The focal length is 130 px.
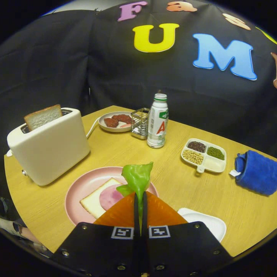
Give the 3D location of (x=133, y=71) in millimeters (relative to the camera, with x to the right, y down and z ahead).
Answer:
(-38, -529, 756)

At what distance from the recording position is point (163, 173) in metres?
0.34

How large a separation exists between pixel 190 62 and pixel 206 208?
0.76 metres

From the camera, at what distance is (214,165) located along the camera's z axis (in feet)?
1.10

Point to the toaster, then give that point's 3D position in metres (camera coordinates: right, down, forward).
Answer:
(51, 148), at (-0.219, 0.027, 0.262)

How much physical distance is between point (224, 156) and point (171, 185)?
23.5 cm

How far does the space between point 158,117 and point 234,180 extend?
13.39 inches

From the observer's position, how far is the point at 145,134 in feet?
1.60

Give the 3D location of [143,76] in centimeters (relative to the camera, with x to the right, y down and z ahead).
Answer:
(2.9, -46.9, 73.5)

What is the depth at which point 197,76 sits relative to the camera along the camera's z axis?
1.825ft

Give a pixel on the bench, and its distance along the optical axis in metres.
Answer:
[184, 185], 0.299 metres

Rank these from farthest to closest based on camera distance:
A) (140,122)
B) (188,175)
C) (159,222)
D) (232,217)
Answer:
(140,122)
(188,175)
(232,217)
(159,222)

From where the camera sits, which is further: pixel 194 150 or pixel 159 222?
pixel 194 150

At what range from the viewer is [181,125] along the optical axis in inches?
24.30

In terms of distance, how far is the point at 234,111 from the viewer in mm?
518

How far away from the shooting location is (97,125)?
0.61 m

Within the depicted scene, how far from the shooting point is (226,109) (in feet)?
1.79

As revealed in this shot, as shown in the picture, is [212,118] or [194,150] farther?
[212,118]

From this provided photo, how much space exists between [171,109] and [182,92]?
0.444 ft
